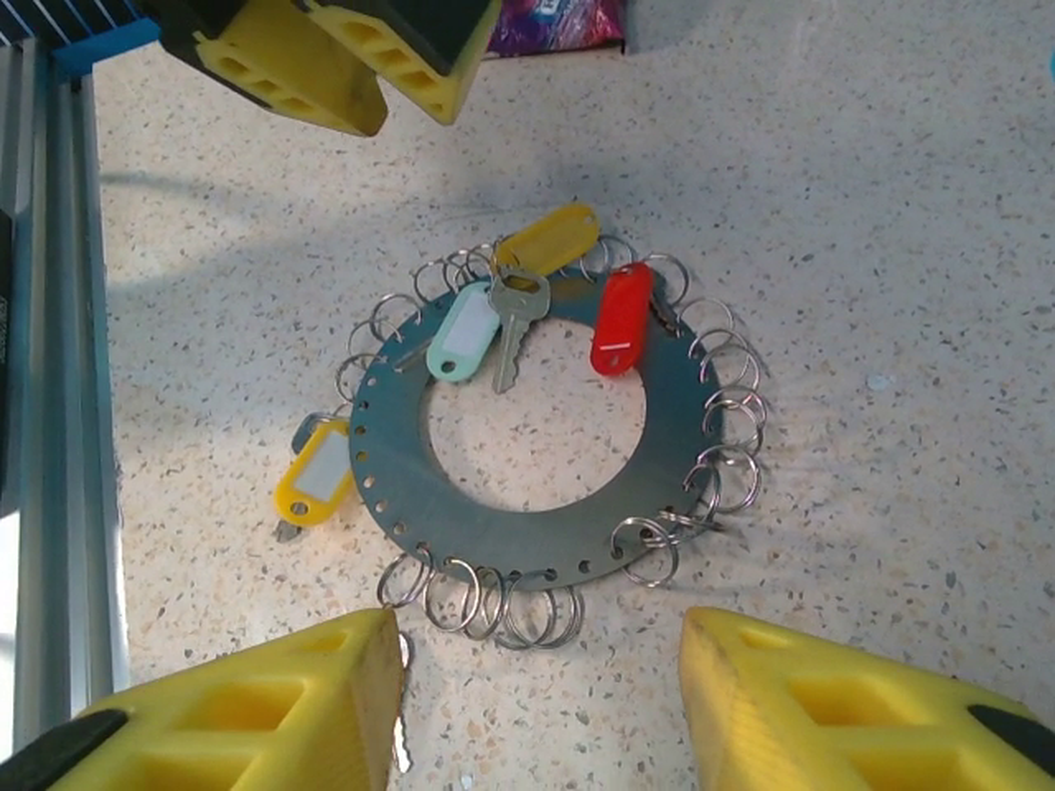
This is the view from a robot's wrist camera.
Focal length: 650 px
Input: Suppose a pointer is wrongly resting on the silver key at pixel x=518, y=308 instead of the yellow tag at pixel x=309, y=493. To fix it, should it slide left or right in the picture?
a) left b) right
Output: a) left
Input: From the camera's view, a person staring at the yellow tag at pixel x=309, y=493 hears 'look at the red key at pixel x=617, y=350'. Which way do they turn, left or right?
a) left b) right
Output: b) right
